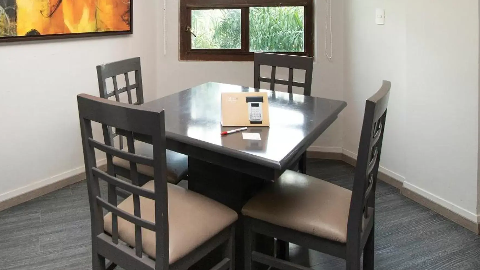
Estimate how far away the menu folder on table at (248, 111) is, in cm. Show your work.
Opposite edges: (220, 109), (268, 109)
Actual size ≈ 21.2 cm
Size in pixels = 268 − 220 = 48 px
Focal length ≈ 460 px
Distance = focal length × actual size / size in pixels = 460 × 21.2 / 48 = 203.2 cm
